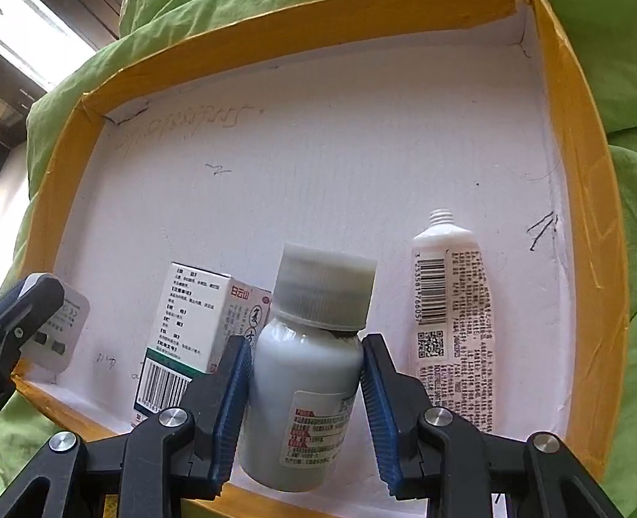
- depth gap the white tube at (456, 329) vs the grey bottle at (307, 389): 0.9 inches
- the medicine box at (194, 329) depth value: 5.3 inches
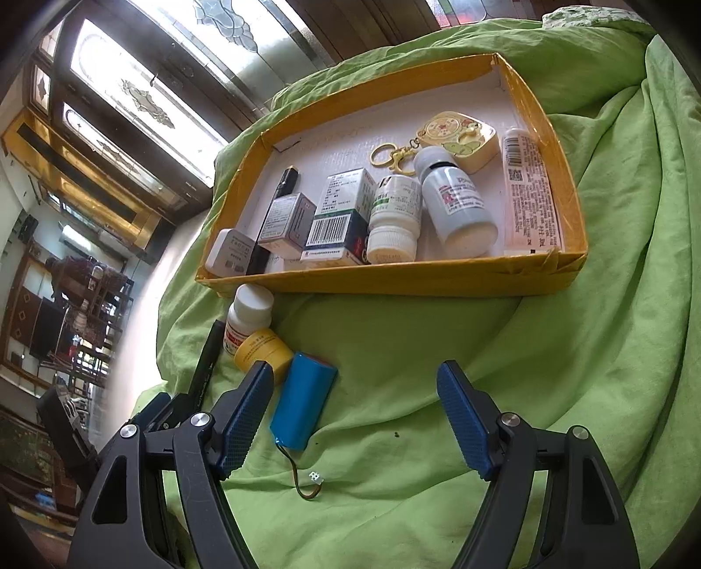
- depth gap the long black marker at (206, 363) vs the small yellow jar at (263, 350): 1.9 inches
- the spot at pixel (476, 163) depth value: 6.2 inches
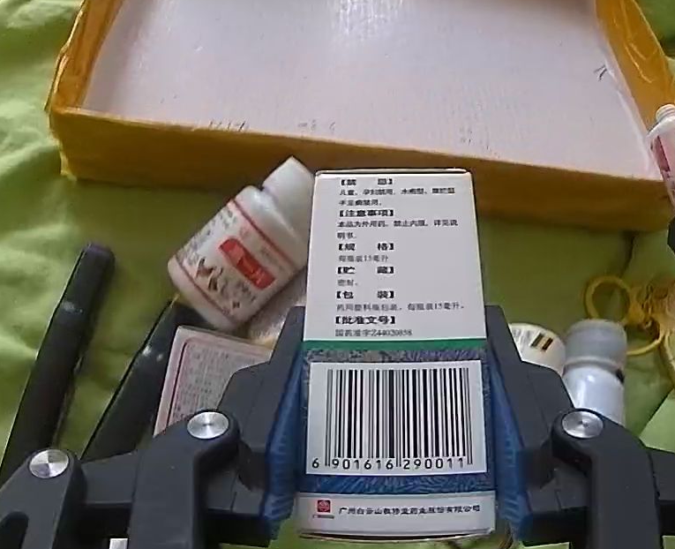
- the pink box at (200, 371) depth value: 6.4 inches
